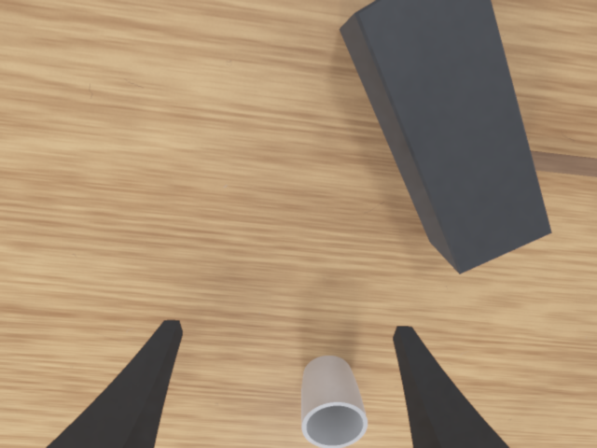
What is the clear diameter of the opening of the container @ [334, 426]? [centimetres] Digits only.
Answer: 3
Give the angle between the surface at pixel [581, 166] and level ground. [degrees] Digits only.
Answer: 0
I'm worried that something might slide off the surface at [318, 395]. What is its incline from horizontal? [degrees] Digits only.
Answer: 89
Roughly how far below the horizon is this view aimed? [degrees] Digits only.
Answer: 68
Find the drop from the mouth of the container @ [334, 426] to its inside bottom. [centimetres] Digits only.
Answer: 3
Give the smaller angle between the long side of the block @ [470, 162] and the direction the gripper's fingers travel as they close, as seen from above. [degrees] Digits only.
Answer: 60
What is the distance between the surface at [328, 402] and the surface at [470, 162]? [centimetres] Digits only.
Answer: 13
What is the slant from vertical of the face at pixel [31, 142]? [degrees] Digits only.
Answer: 90
